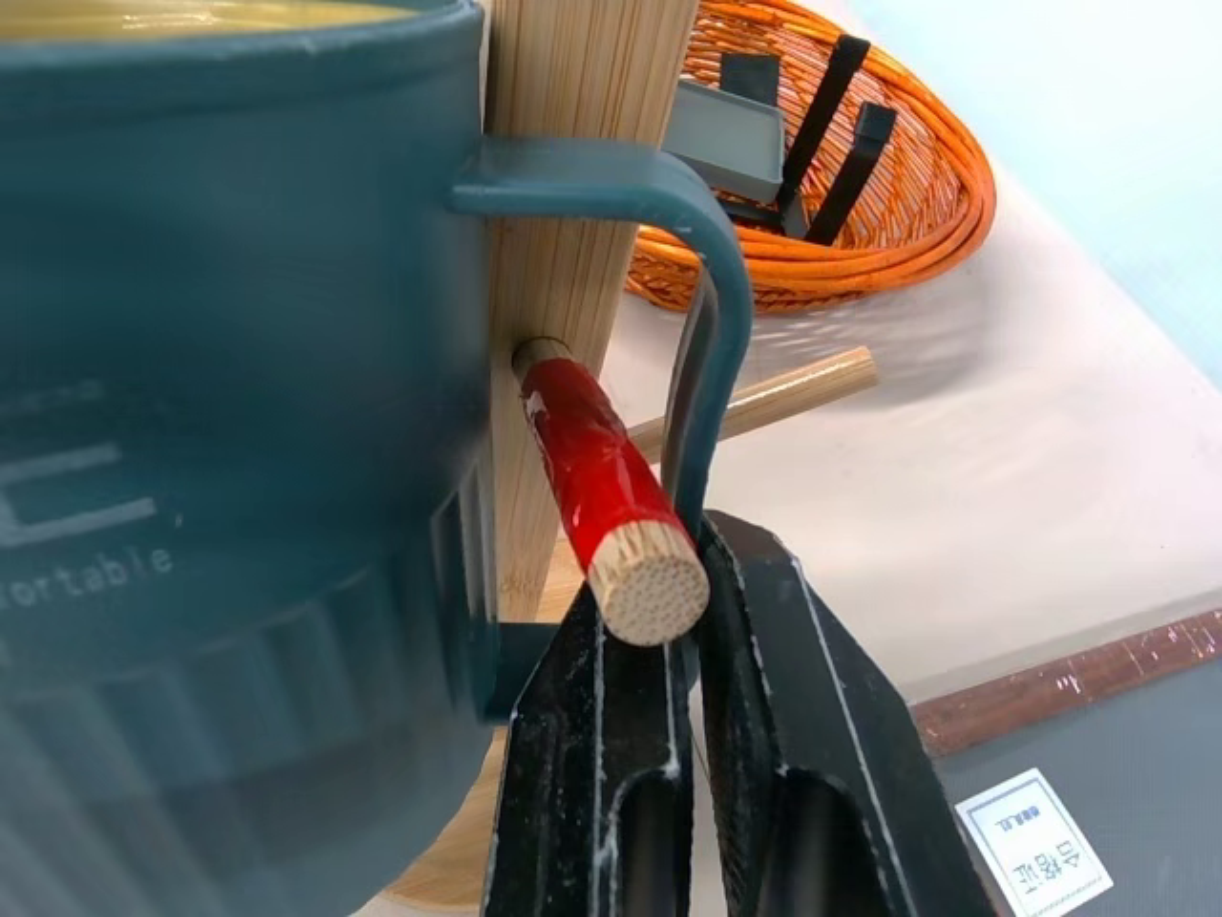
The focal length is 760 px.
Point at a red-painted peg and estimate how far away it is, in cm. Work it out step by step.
Pixel: (600, 495)
Opposite edges: (558, 510), (650, 469)
Size in pixels = √((650 − 558)² + (510 − 469)²) = 101 px
Physical size ≈ 1.0 cm
Distance from the camera = focal length × physical size / size in pixels = 760 × 1.0 / 101 = 7.5 cm
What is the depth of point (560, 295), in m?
0.103
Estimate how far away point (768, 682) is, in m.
0.063
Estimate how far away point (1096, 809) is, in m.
0.246
